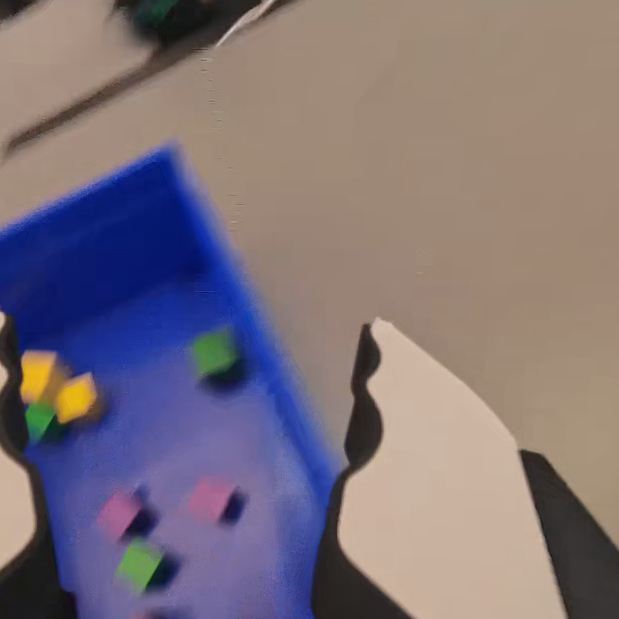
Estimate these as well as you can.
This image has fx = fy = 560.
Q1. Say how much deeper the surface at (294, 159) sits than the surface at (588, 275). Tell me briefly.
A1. 2.5 in more distance.

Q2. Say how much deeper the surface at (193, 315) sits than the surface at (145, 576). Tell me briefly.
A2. 3.6 in more distance.

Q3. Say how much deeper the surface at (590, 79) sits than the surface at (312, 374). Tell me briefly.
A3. 2.9 in more distance.

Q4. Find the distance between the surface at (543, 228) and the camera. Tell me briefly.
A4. 14.7 in, roughly.

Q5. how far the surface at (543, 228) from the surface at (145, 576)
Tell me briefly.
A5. 11.9 in or so.

